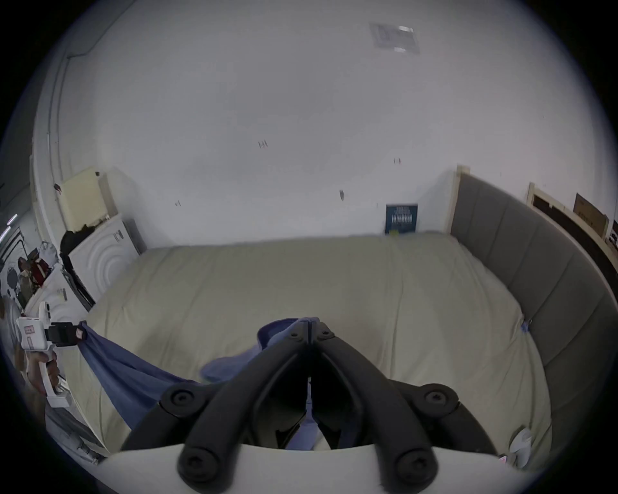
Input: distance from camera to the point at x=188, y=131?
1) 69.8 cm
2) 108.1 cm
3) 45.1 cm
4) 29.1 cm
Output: 1
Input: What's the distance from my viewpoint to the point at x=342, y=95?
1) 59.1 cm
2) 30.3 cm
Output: 1
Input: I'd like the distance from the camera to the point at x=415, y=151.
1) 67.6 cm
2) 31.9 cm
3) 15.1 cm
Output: 1
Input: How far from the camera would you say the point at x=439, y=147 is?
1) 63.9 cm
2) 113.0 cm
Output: 1
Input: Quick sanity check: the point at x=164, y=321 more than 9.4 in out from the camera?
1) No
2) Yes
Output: 2
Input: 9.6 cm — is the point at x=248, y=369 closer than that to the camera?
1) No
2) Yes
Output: 2
